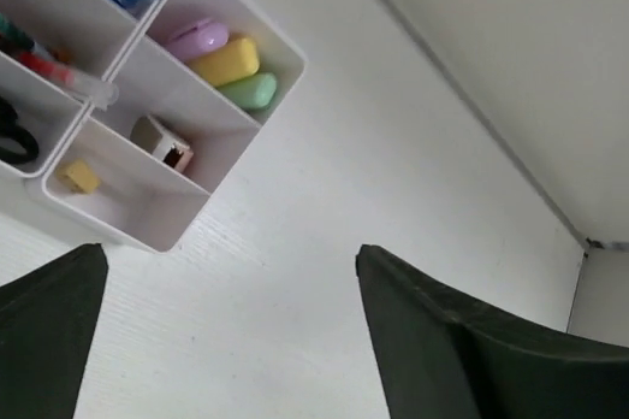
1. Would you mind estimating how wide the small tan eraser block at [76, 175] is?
About 0.026 m.
